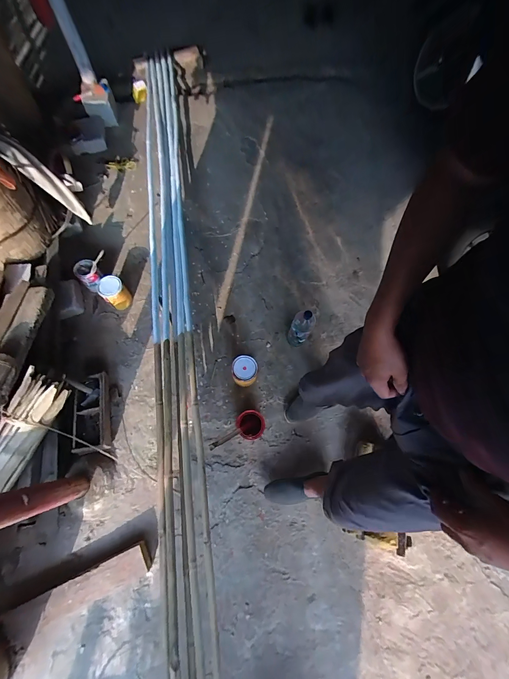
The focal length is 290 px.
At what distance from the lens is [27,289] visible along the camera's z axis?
105.9 centimetres

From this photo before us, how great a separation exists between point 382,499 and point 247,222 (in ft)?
4.498

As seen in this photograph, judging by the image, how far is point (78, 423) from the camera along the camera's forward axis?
113.0 centimetres

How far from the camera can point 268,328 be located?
53.69 inches

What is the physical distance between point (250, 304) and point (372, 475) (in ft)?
3.057

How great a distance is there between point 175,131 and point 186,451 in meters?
1.695

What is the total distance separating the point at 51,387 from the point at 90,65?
1861 millimetres

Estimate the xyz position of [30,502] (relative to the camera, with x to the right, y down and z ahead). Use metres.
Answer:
(-0.582, 0.425, 0.765)

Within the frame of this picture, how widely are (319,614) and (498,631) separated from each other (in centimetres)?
64.5

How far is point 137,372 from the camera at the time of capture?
4.201ft

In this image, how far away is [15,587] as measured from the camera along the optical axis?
991 millimetres

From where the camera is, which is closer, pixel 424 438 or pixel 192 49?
pixel 424 438

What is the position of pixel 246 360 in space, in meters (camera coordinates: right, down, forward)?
(-0.031, 0.083, 1.187)

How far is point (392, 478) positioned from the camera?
0.573 m

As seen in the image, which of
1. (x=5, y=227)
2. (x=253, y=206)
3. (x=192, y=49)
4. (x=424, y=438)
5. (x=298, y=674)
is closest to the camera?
(x=424, y=438)

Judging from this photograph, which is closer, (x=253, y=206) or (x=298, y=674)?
(x=298, y=674)

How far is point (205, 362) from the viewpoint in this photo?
1.309 m

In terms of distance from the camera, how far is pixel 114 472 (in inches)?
43.77

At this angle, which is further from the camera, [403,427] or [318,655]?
[318,655]

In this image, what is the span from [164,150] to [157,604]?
79.60 inches

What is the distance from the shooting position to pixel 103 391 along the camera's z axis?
120.3cm

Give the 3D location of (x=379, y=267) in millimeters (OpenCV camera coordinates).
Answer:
(626, -360, 1473)

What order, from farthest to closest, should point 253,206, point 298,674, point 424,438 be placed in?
point 253,206 → point 298,674 → point 424,438
